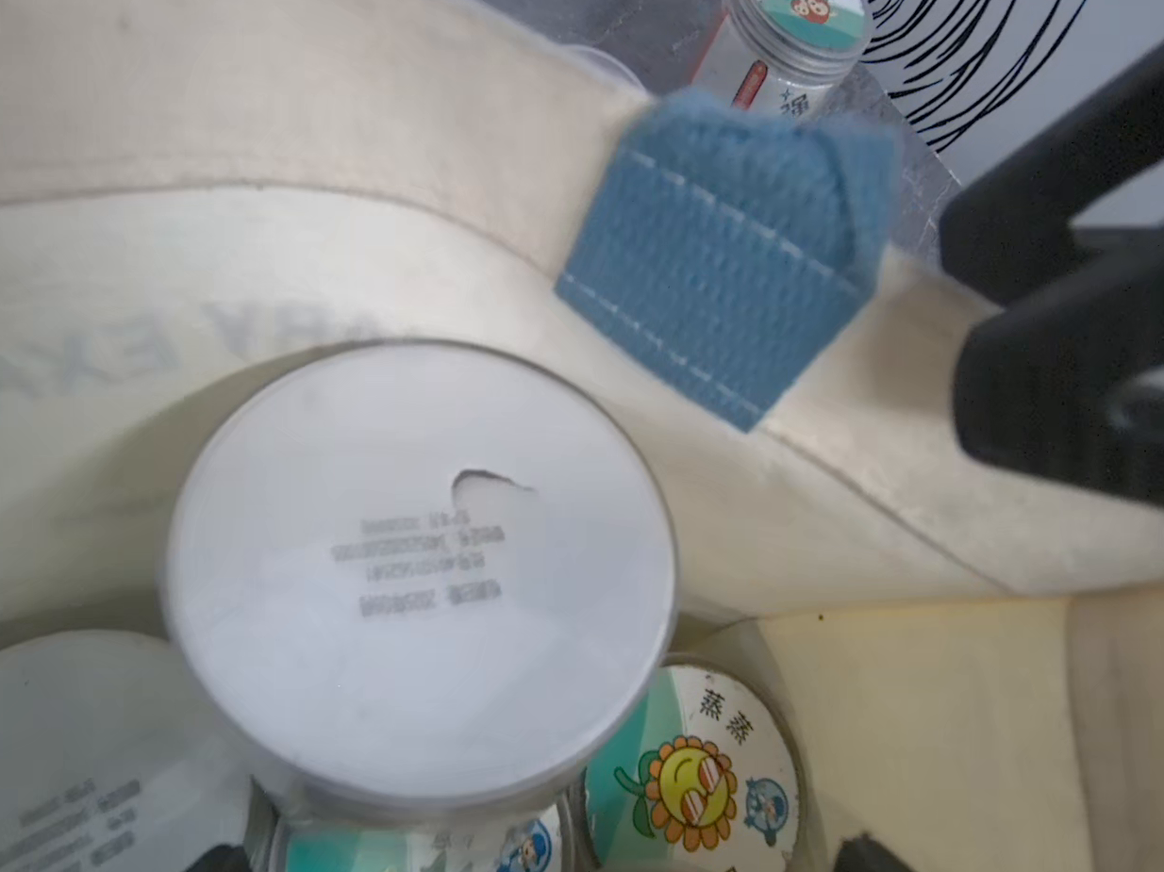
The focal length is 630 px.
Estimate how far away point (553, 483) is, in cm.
11.0
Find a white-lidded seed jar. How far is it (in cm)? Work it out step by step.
Position in the image: (794, 24)
Opposite edges: (721, 7), (858, 60)
Size in pixels = √((858 - 721)² + (60 - 7)²) = 147 px
Physical size ≈ 8.0 cm
Distance from the camera = focal length × physical size / size in pixels = 630 × 8.0 / 147 = 34.3 cm
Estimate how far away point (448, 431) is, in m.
0.109
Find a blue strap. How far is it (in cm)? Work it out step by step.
Position in the image: (725, 256)
Opposite edges: (603, 184), (865, 303)
Size in pixels = √((865 - 603)² + (303 - 184)²) = 288 px
Physical size ≈ 3.9 cm
Distance from the camera = focal length × physical size / size in pixels = 630 × 3.9 / 288 = 8.5 cm
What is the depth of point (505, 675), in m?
0.098
